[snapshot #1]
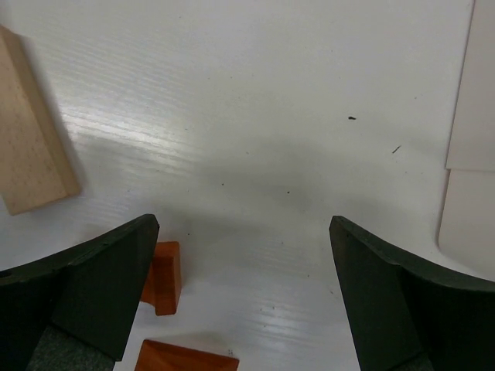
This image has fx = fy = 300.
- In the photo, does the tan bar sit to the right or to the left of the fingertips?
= left
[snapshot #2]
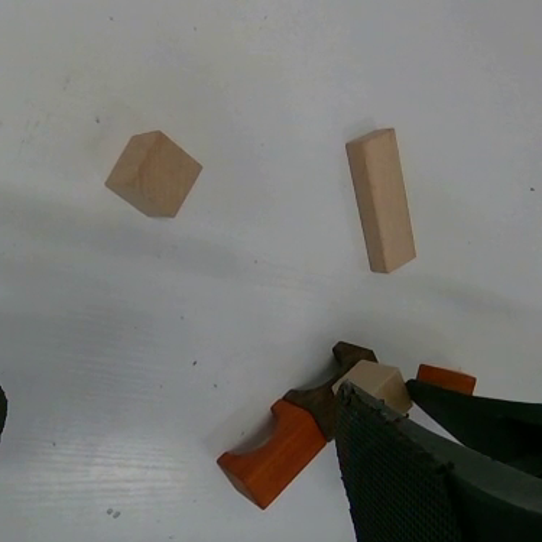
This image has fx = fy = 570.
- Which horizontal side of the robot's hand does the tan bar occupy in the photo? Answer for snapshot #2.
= right
